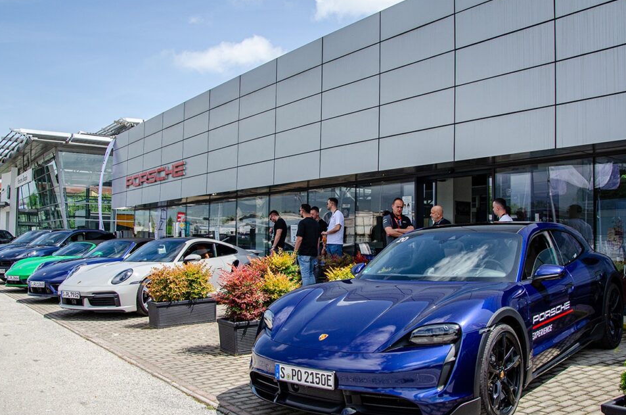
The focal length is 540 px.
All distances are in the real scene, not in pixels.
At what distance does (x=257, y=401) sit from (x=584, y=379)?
3082 mm

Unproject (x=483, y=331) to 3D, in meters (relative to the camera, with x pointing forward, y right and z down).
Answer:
(3.69, 1.17, 0.85)

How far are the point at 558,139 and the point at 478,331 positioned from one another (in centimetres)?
711

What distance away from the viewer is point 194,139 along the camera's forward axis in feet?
73.7

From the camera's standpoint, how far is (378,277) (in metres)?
4.97

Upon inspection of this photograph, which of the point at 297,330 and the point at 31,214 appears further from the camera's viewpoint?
the point at 31,214

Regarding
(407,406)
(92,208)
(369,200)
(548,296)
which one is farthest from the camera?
(92,208)

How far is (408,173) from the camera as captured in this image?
1332 centimetres

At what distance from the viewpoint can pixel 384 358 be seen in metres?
3.50

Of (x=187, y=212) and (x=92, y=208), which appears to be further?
(x=92, y=208)

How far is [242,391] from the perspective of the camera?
5014 mm

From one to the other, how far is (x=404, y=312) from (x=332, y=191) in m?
12.2

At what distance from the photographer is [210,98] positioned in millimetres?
21382

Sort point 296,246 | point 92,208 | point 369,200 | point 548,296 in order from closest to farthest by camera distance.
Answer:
point 548,296 → point 296,246 → point 369,200 → point 92,208

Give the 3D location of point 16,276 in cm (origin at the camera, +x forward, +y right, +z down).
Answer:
(1356, -735, 171)

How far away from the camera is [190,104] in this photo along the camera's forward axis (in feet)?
75.5

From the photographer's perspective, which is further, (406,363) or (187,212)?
(187,212)

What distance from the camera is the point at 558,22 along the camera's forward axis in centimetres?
977

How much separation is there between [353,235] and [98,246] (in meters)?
6.57

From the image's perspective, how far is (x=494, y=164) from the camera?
11.5 metres

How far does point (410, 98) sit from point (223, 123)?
9711 millimetres

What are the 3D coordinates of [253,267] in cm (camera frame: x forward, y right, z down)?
(716, -78, 79)

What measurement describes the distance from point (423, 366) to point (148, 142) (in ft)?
83.2
